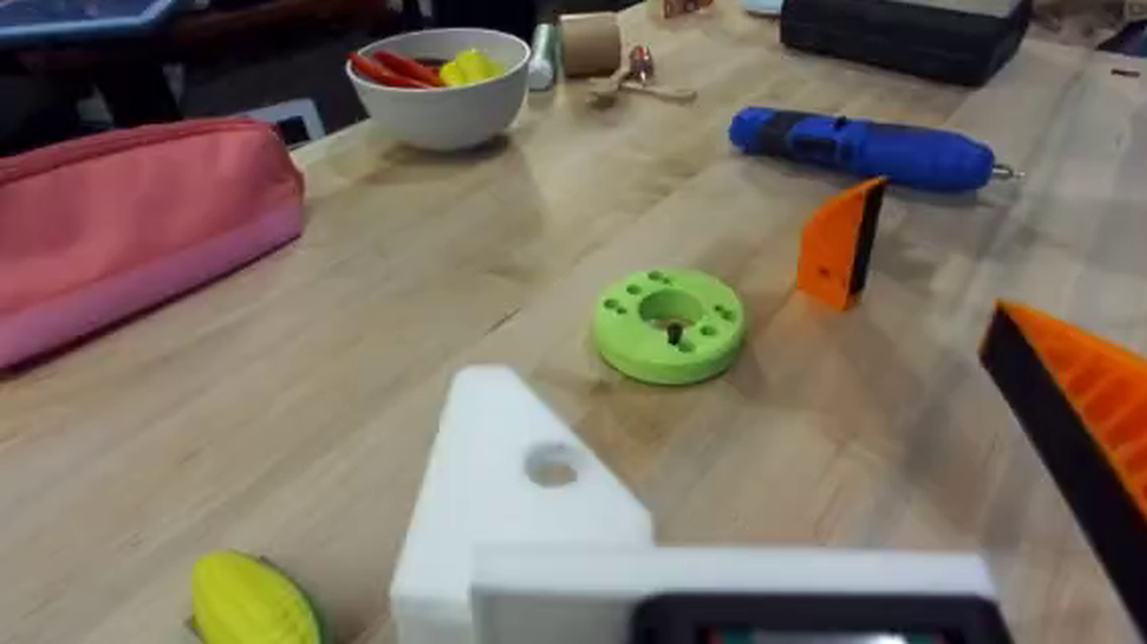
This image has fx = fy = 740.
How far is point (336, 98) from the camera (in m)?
2.889
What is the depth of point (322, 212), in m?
0.568
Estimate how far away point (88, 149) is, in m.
0.459
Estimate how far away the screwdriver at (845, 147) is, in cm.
57.6
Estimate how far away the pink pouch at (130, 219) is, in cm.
46.0
